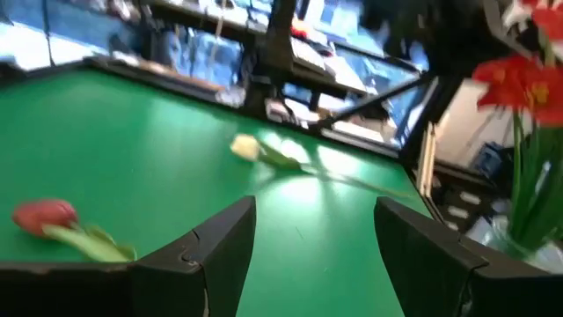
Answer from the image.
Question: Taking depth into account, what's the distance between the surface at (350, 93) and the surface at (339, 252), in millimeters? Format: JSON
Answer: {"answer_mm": 689}

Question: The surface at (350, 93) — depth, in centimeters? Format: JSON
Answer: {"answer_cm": 93.4}

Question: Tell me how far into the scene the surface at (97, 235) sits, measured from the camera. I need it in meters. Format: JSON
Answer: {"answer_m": 0.257}

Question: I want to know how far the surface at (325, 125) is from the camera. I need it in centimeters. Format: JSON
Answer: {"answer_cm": 63.9}

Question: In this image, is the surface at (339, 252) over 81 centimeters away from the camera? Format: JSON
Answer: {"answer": false}

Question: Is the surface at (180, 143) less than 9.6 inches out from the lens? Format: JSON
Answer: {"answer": false}

